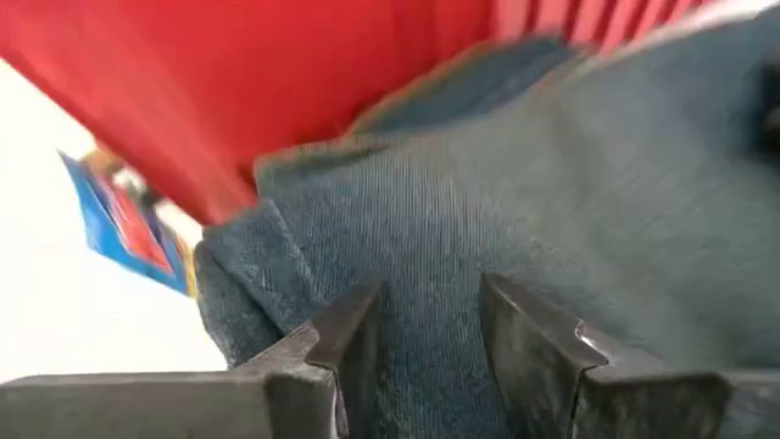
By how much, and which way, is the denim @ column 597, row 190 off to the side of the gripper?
right by 2.4 inches
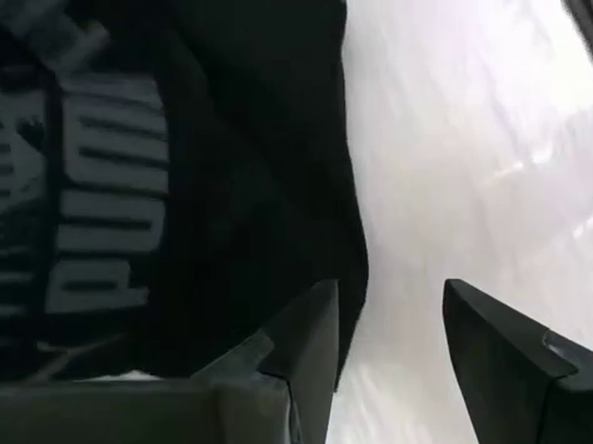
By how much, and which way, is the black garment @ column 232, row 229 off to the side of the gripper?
left by 2.5 inches
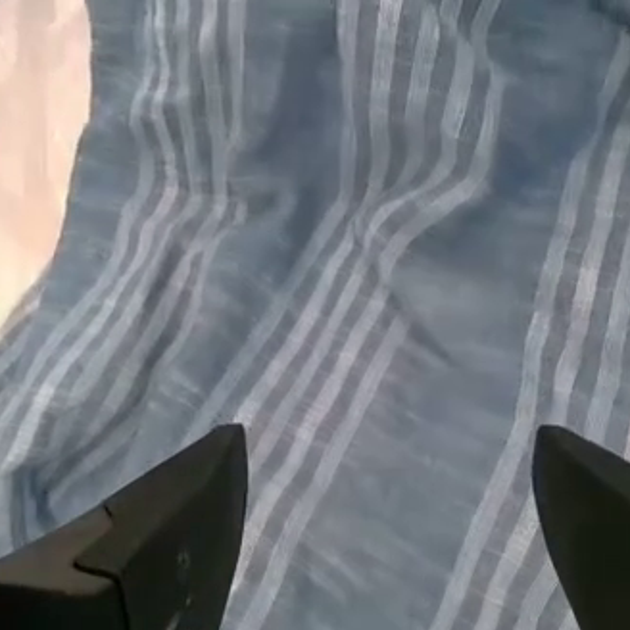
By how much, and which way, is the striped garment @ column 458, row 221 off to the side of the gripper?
right by 1.9 inches
